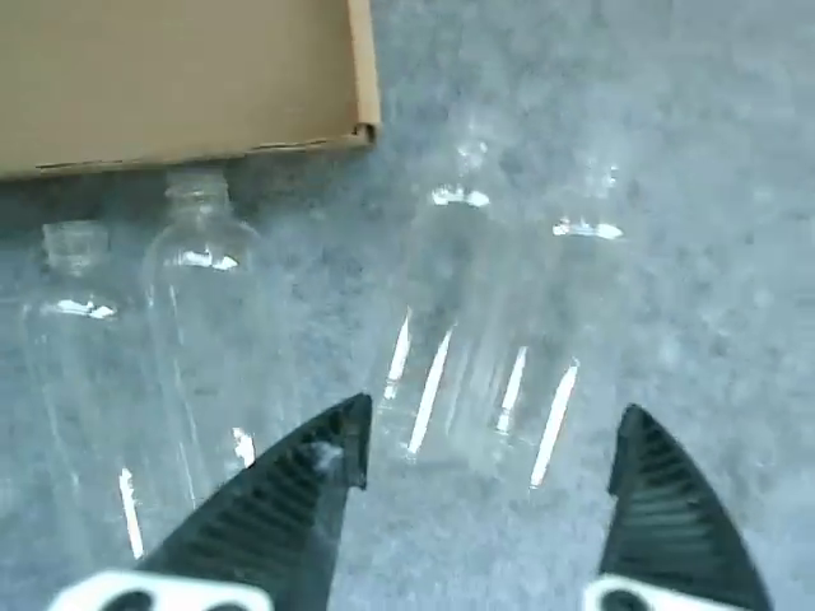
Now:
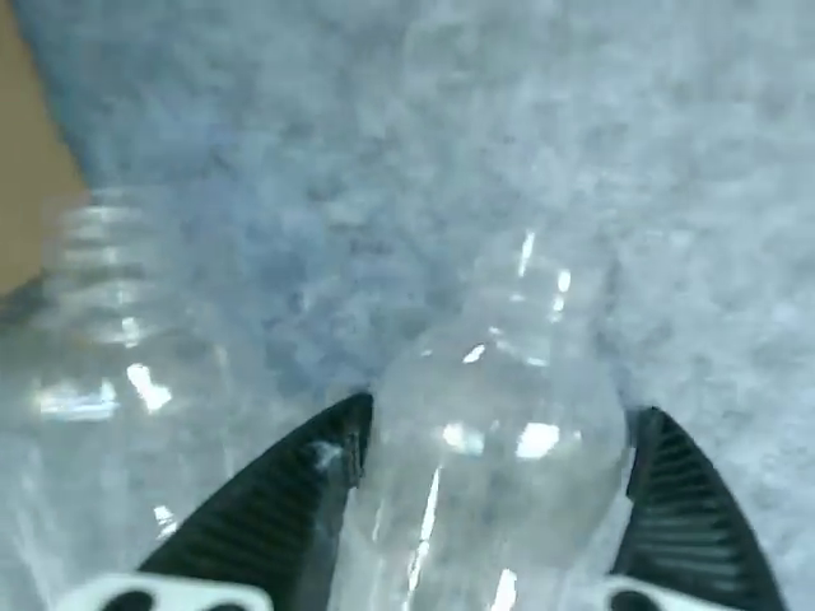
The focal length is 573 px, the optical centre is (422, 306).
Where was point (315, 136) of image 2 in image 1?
[493, 104]
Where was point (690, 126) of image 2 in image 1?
[674, 117]
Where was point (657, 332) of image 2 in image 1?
[657, 228]
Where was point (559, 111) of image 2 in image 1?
[613, 103]
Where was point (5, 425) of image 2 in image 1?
[270, 261]
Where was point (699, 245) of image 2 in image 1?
[679, 179]
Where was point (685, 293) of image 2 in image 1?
[672, 205]
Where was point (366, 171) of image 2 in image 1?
[515, 123]
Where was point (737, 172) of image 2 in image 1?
[696, 142]
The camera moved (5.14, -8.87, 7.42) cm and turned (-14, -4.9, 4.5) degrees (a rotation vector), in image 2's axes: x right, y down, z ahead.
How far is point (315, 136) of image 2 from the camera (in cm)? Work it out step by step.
Same point in image 1: (493, 104)
Lens distortion: small
Corrected for the turn = (493, 104) rotated by (14, 4.9, -4.5) degrees = (532, -85)
Parallax in y = -85 - 136 = -221 px
Pixels from centre = -85 - 306 = -391 px
Depth = (focal length * move down - pixels from centre * move ahead) / parallax = (573 * (-8.87) - (-391) * 7.42) / (-221) = (-5082.51 - (-2901.22)) / (-221) = -2181.29 / (-221) = 9.9 cm
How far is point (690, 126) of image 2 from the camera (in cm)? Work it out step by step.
Same point in image 1: (674, 117)
Lens distortion: small
Corrected for the turn = (674, 117) rotated by (14, 4.9, -4.5) degrees = (749, -95)
Parallax in y = -95 - 126 = -221 px
Pixels from centre = -95 - 306 = -401 px
Depth = (focal length * move down - pixels from centre * move ahead) / parallax = (573 * (-8.87) - (-401) * 7.42) / (-221) = (-5082.51 - (-2975.42)) / (-221) = -2107.09 / (-221) = 9.5 cm
